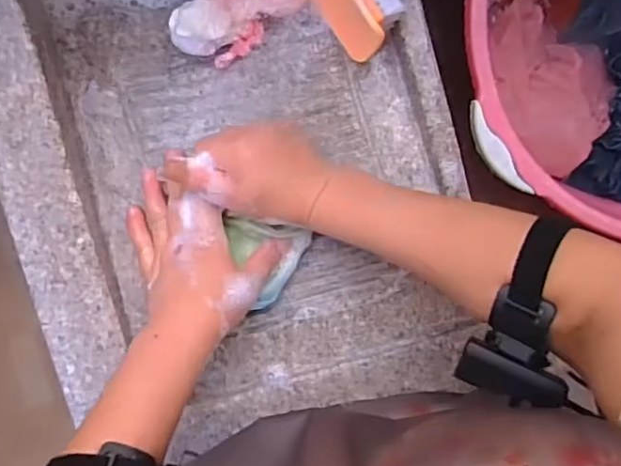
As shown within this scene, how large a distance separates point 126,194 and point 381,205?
9.47 inches

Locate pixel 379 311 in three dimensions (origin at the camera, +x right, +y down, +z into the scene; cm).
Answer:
(6.2, 7.1, 53.4)

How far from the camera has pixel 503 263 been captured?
37.1 centimetres

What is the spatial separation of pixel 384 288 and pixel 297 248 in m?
0.088

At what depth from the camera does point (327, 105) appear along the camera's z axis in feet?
1.800

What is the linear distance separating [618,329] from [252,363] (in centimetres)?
30.2

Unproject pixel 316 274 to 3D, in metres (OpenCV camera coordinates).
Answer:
(0.005, 0.037, 0.533)

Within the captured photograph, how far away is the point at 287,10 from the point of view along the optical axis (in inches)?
20.83

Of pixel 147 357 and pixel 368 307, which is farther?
pixel 368 307

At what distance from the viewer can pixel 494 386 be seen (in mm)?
403

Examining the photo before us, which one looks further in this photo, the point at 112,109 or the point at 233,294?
the point at 112,109

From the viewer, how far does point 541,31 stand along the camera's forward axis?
62.4 cm

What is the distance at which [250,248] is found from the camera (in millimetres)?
523

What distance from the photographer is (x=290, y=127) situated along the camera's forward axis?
448mm

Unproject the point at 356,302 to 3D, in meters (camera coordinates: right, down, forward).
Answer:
(0.042, 0.062, 0.535)

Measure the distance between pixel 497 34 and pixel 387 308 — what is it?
31.8 cm

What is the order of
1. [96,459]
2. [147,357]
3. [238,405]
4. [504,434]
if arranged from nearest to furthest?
1. [504,434]
2. [96,459]
3. [147,357]
4. [238,405]

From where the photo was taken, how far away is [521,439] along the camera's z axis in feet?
0.910

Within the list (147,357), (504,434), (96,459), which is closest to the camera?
(504,434)

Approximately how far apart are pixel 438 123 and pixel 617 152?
0.255 metres

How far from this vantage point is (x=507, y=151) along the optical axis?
560 millimetres

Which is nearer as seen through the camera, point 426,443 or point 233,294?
point 426,443

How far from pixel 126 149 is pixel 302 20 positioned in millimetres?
204
